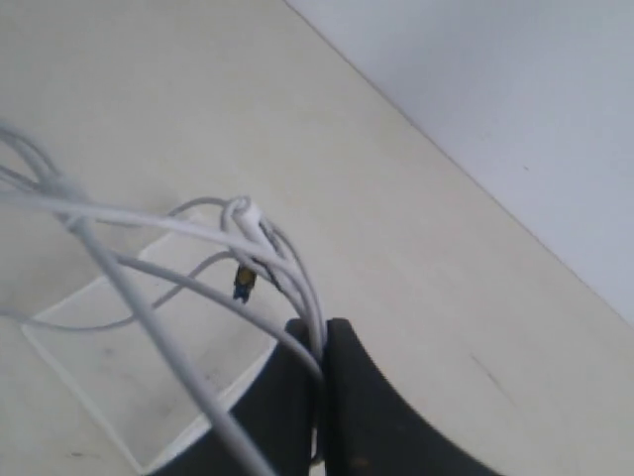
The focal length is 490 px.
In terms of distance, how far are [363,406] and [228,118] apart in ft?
1.05

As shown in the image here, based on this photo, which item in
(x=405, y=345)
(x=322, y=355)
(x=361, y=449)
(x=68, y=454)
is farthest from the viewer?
(x=405, y=345)

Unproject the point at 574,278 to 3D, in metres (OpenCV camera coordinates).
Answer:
(0.219, 0.050, 0.418)

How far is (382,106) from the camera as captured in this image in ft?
1.44

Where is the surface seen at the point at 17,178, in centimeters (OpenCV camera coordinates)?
(-17.5, -2.4, 28.9)

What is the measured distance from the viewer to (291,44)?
43.7 cm

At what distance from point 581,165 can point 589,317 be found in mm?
132

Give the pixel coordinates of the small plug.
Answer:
(244,283)

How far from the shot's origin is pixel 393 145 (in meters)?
0.42

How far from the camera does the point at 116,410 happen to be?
25.2cm

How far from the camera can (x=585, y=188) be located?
0.37 metres

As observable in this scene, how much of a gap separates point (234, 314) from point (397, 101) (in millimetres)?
247

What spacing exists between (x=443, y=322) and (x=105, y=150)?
260 mm

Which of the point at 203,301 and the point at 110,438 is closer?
the point at 110,438

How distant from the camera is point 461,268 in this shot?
0.38 m

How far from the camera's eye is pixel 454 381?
0.33 meters

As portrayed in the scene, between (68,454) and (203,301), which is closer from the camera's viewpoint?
(68,454)

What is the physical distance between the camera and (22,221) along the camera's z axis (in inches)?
11.10
